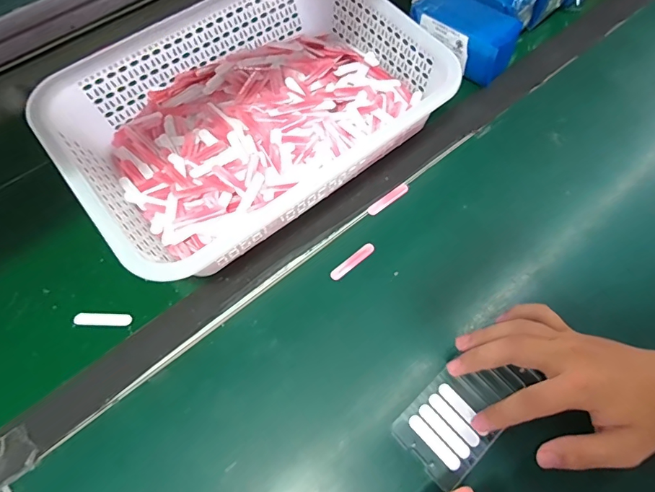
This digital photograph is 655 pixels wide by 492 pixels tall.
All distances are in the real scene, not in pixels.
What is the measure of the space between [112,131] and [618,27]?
24.83 inches

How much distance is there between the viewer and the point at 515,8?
0.498 metres

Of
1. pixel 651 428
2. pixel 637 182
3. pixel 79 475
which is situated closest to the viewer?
pixel 651 428

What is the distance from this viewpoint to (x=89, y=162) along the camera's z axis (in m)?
0.445

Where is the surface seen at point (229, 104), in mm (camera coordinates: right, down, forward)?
(-104, -155, 488)

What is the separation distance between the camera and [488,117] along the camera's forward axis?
48.0 cm

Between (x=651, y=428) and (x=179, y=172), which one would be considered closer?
(x=651, y=428)

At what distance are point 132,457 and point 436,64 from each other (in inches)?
17.92

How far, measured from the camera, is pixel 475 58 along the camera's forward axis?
0.483 m

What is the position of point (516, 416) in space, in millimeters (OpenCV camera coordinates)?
(134, 121, 290)

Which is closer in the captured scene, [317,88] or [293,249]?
[293,249]

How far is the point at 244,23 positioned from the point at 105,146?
0.680ft

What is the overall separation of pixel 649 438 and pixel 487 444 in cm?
11.5

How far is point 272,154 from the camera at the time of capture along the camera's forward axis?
0.466 meters

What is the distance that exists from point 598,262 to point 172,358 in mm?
417

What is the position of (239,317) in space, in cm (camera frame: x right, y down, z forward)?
(-7.8, 6.5, 40.9)

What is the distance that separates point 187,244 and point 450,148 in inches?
11.49

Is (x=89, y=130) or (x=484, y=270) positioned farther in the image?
(x=89, y=130)

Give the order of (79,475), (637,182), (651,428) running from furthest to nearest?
(637,182) → (79,475) → (651,428)

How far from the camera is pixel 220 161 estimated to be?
469 mm

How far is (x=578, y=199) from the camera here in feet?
1.417

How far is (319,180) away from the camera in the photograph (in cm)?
45.2

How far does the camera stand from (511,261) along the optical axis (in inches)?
15.92
